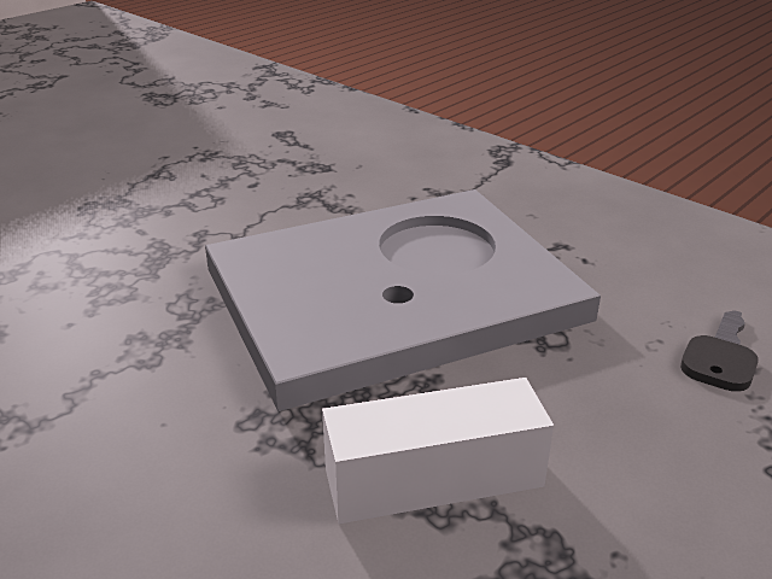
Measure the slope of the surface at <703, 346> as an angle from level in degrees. 0
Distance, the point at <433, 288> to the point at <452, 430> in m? 0.087
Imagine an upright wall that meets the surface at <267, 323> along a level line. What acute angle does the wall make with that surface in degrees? 90
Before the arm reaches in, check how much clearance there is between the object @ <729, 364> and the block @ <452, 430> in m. 0.067
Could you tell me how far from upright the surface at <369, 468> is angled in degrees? 0
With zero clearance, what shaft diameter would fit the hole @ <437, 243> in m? 0.046
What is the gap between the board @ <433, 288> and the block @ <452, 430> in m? 0.029
